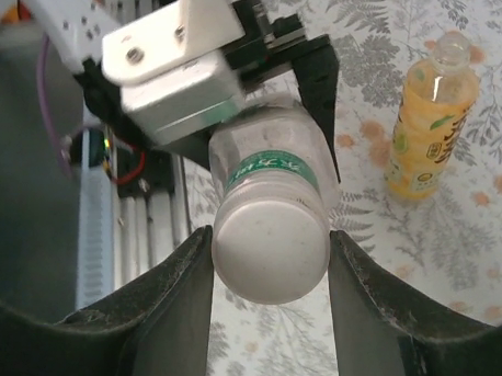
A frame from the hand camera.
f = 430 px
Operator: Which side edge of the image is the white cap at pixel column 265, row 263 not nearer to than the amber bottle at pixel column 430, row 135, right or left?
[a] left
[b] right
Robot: b
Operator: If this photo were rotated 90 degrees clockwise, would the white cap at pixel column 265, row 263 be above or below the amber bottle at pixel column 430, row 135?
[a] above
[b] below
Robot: a
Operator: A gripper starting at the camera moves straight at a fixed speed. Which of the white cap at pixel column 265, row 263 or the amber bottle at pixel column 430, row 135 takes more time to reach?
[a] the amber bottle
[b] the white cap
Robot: a
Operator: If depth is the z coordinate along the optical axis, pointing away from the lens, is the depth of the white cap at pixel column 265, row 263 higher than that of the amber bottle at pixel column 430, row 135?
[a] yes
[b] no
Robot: b
